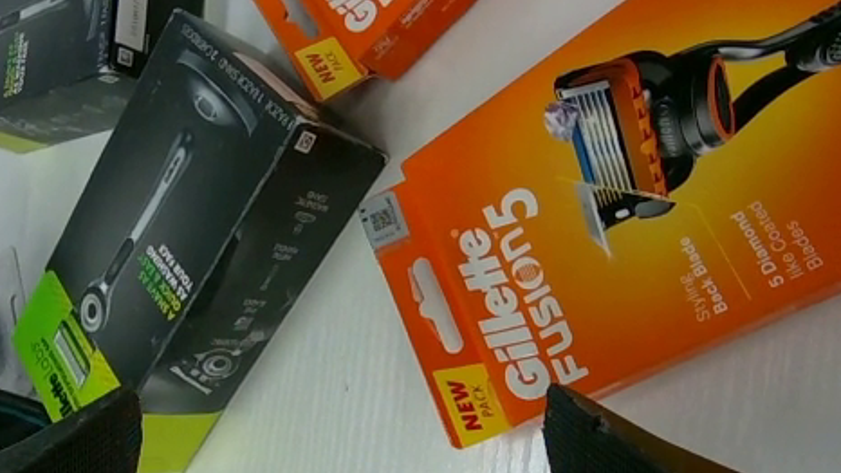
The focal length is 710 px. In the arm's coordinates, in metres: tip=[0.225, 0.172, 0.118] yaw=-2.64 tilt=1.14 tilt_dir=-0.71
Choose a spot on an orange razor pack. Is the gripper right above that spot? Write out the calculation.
Orange razor pack: at (648, 199)
Spot straight below the gripper: (510, 405)
Gap right in the image: about 0.045 m
Gap up in the image: about 0.057 m
Image right, in the arm's axes = (cos(yaw), sin(yaw)) = (cos(-2.64), sin(-2.64)) = (-0.877, -0.481)
Image up, in the arm's axes = (-sin(yaw), cos(yaw)) = (0.481, -0.877)
Move = gap right * image right + gap up * image up = 0.045 * (-0.877, -0.481) + 0.057 * (0.481, -0.877) = (-0.012, -0.072) m
New position = tip + move = (0.225, 0.172) + (-0.012, -0.072) = (0.213, 0.100) m
Distance to move = sqrt((-0.012)^2 + (-0.072)^2) = 0.073 m
Lined up (within 0.02 m)? 0.073 >= 0.02, so no
